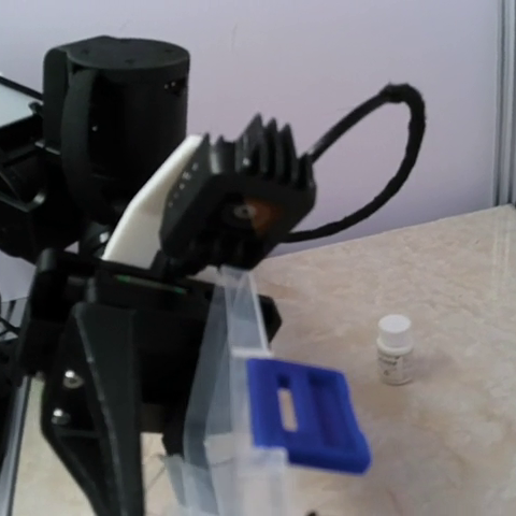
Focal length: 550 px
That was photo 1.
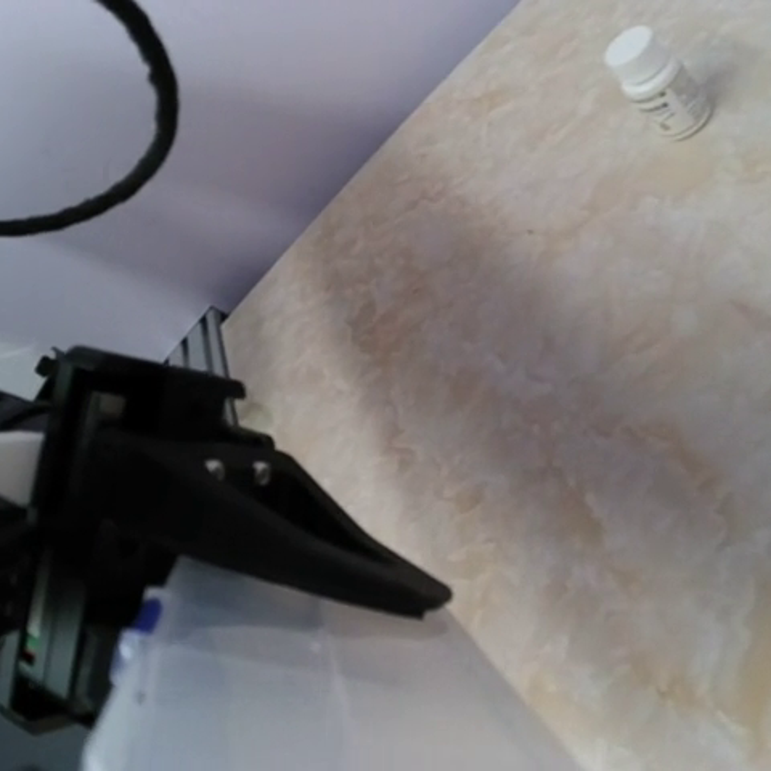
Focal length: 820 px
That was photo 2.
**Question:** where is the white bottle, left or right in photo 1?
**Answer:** right

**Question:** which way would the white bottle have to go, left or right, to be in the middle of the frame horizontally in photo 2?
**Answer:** left

